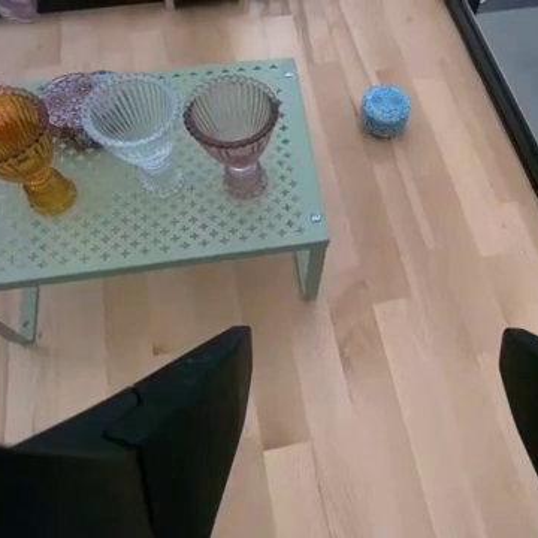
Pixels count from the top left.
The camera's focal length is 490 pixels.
### Give me the side offset to the pale green perforated board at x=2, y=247, measured from the fingertips. Answer in inches. Positive means right.
-11.1

### Approach-axis distance from fingertips to the pale green perforated board, please. Answer in inches.
10.8

